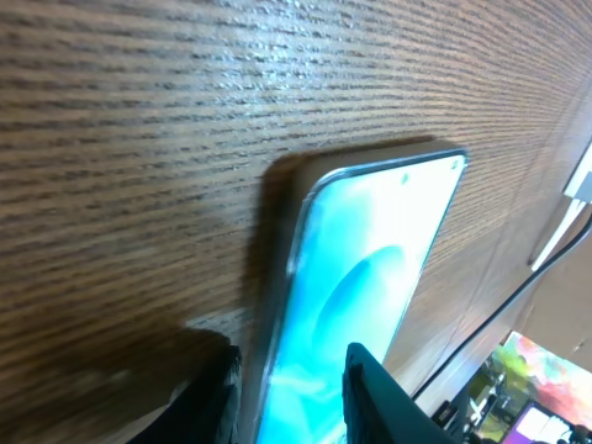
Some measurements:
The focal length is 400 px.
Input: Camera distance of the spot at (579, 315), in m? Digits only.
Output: 0.761
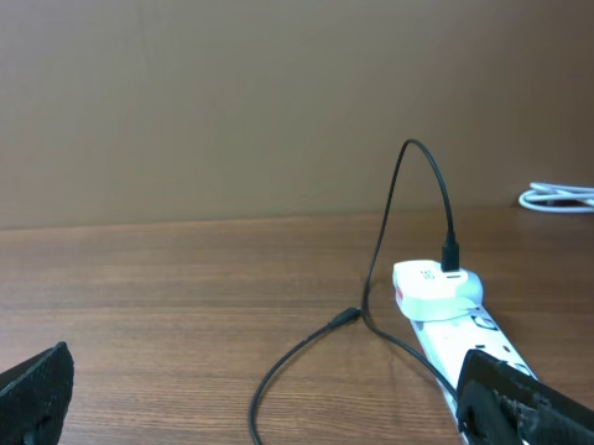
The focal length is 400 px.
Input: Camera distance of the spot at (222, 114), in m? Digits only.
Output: 0.574
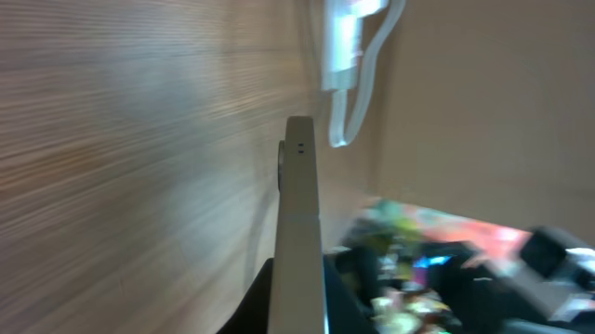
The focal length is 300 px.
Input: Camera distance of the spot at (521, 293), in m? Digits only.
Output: 0.278
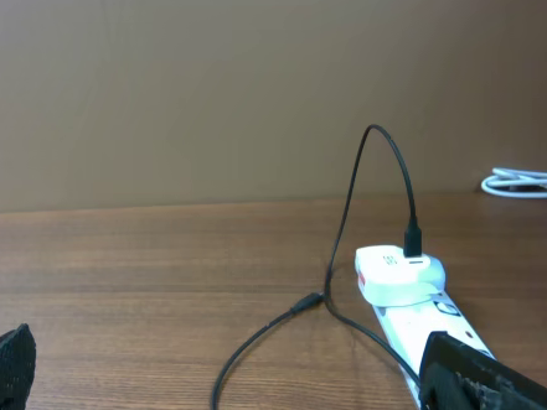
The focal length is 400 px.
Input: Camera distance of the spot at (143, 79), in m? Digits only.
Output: 0.558
